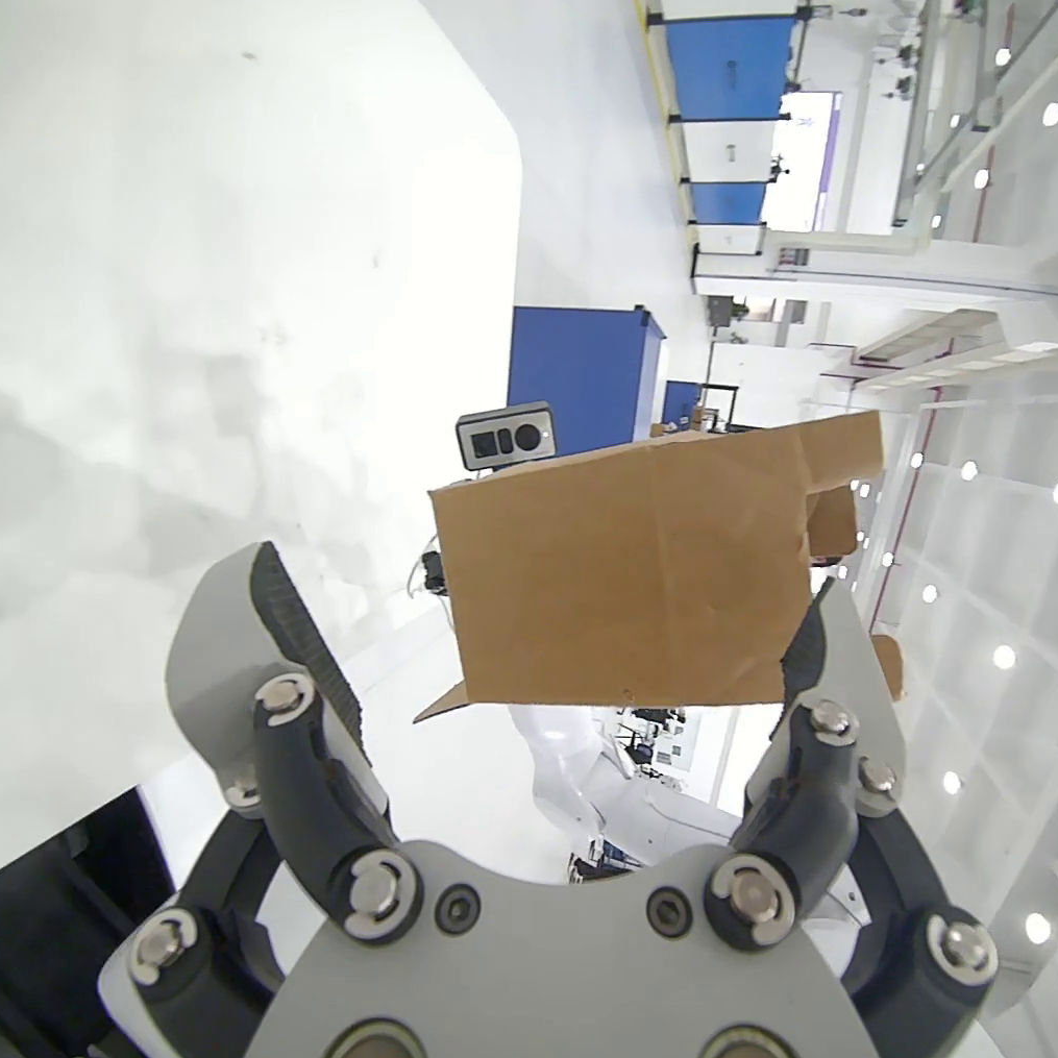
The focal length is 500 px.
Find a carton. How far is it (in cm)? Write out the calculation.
Pixel: (630, 573)
Edges: (653, 440), (686, 705)
Apparent span = sqrt((686 - 653)^2 + (705 - 440)^2) = 267 px
Actual span: about 8.1 cm
Distance from the camera = focal length * actual span / apparent span = 500 * 8.1 / 267 = 15.2 cm
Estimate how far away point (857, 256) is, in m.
5.308
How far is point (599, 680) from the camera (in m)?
0.160
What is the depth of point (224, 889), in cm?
7.4
